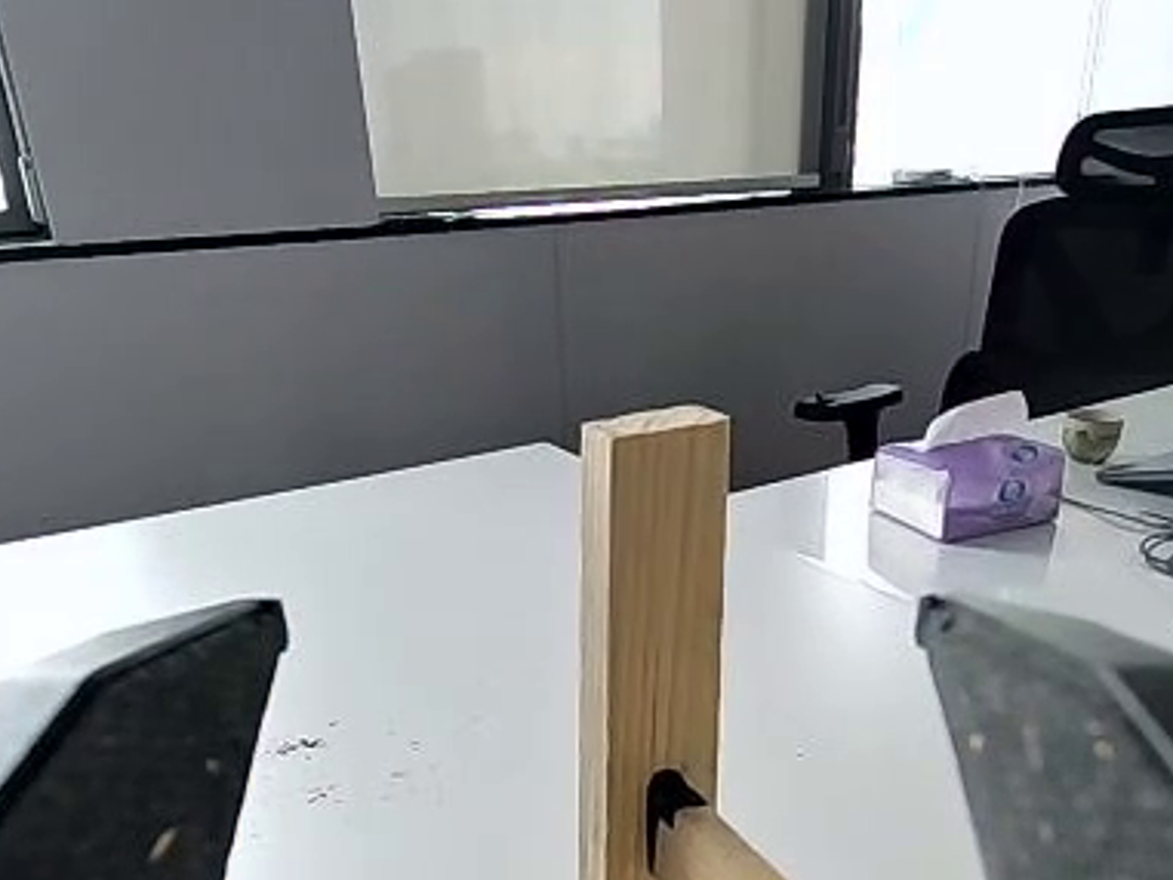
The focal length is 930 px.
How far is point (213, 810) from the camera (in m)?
0.088
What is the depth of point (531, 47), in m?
1.615
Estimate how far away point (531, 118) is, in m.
1.650
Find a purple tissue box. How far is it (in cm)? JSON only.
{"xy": [980, 484], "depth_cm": 73.1}
